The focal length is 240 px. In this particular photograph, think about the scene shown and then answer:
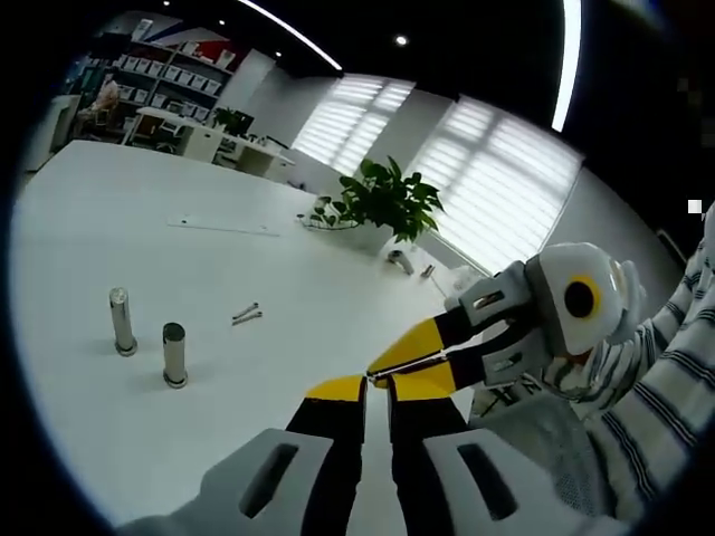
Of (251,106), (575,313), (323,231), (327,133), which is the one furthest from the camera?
(251,106)

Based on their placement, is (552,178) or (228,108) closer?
(552,178)

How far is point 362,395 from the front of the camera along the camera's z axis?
0.090 m

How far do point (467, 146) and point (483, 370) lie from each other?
2.807m

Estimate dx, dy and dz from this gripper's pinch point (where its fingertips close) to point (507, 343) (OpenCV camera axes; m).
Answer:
(0.087, -0.011, 0.021)

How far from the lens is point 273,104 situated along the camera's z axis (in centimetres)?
394.4

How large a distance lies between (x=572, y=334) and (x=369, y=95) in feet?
13.158

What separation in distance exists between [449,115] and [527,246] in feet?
5.962

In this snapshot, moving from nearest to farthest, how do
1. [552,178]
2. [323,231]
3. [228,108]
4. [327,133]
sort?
[323,231]
[552,178]
[228,108]
[327,133]

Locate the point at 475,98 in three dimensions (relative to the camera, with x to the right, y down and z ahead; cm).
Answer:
(127.9, -218.5, 217.4)

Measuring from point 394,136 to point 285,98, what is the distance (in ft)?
10.545

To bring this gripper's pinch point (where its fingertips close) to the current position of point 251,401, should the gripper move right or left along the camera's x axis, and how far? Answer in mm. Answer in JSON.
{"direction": "left", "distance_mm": 120}

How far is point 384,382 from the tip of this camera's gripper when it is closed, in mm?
12

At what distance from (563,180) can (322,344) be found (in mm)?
2777

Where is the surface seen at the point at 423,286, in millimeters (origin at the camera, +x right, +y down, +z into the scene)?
(202, 54, 933)

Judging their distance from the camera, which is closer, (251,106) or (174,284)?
(174,284)

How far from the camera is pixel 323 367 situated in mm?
280

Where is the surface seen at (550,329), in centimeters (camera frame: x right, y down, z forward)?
(12.4, 4.0, 12.8)

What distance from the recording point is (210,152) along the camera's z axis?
1.949 m

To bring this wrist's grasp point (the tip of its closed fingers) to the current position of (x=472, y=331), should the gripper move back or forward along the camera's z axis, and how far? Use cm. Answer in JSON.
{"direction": "forward", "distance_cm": 2.2}

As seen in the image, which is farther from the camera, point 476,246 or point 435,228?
point 476,246

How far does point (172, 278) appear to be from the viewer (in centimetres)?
22.9

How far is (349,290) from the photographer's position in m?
0.520

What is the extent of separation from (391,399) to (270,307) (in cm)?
27.9

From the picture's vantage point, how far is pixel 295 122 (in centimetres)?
365.1

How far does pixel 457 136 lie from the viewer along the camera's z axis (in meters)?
2.324

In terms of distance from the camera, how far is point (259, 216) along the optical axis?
0.586m
